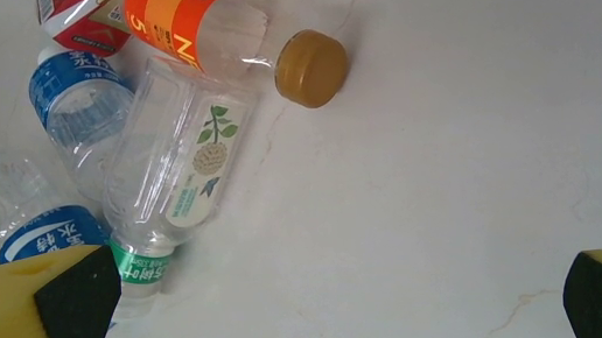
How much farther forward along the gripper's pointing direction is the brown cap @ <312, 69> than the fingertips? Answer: 14.8 centimeters
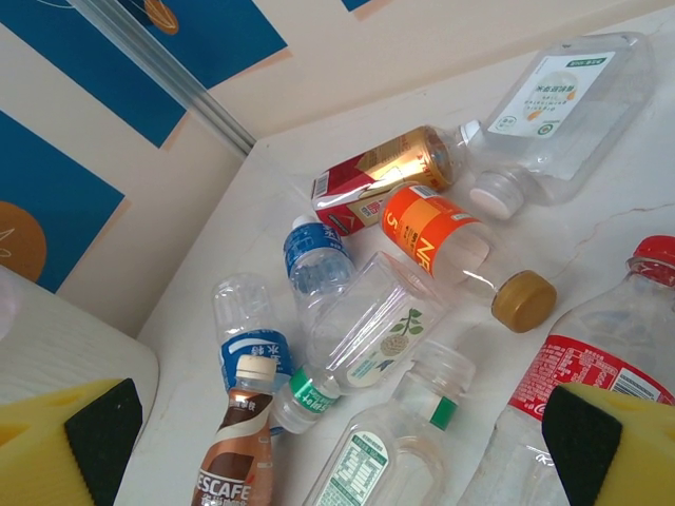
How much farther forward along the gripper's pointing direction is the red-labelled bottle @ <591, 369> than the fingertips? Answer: 8.4 centimeters
